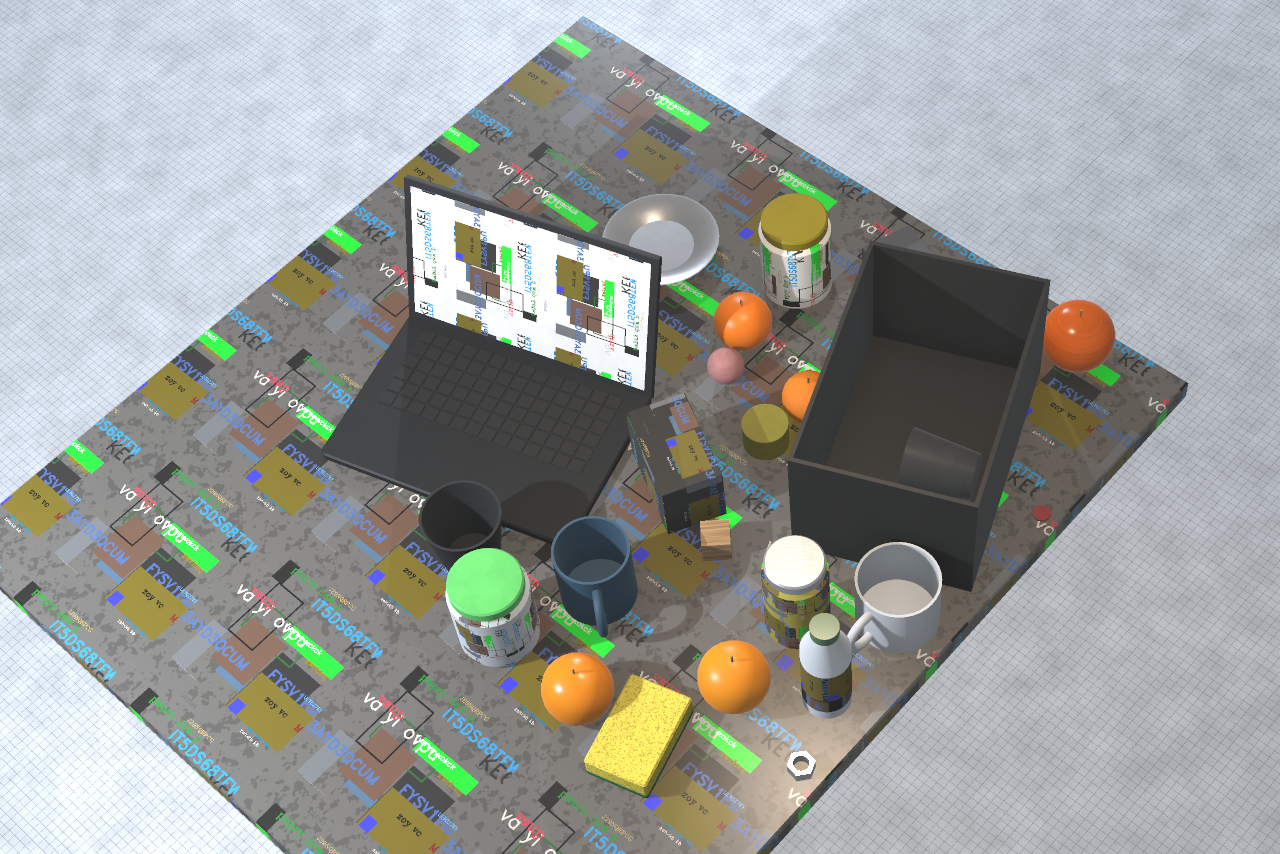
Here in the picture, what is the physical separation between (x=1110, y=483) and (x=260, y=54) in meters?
1.650

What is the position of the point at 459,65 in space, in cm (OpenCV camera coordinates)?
(-30.9, -61.8, 360.1)

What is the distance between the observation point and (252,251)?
3409mm

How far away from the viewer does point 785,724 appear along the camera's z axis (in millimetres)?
2176

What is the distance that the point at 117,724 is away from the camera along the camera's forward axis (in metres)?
2.944

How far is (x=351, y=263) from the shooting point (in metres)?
2.576

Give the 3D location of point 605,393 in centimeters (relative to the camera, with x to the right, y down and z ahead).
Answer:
(-4.0, -3.8, 241.6)

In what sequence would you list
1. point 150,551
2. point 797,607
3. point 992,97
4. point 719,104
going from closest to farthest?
point 797,607 < point 150,551 < point 719,104 < point 992,97

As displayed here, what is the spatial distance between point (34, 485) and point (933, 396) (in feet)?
3.407

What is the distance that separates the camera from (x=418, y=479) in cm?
237.4

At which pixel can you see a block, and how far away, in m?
[716, 540], 2.271 m

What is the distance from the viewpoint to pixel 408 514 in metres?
2.363

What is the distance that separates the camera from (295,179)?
3.488m

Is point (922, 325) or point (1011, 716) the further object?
point (1011, 716)

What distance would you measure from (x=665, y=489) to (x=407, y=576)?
306 mm

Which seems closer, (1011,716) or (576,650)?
(576,650)

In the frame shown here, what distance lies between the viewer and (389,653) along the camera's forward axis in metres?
2.266

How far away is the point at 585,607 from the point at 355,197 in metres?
1.409

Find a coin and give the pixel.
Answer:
(1041,513)
